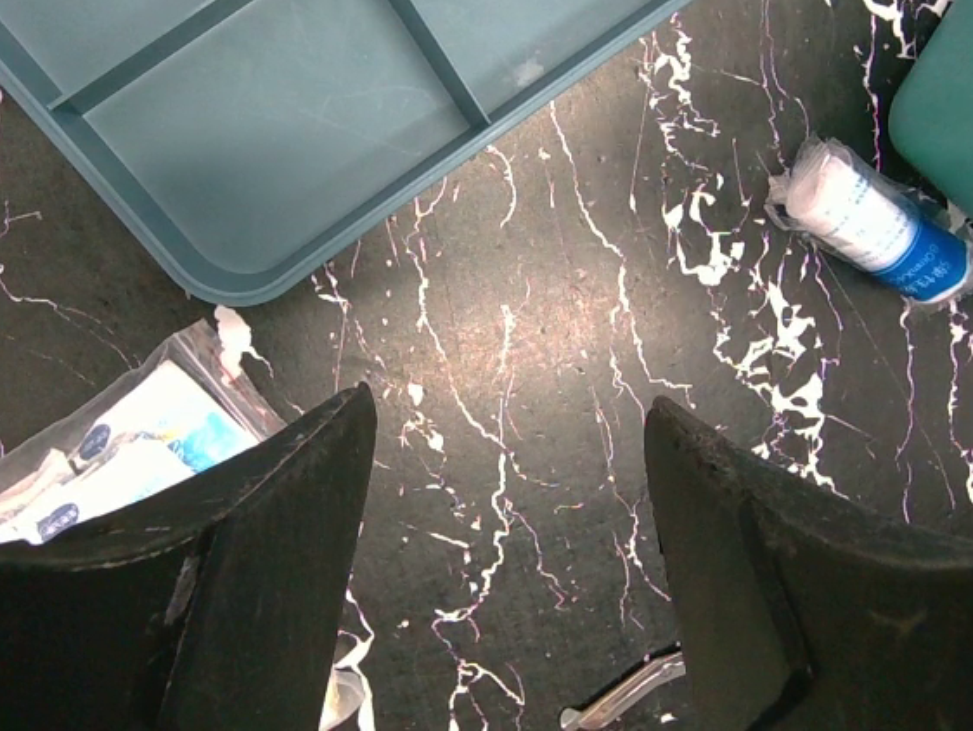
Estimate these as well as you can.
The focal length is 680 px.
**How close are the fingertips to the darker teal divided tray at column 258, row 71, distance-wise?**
14.6 centimeters

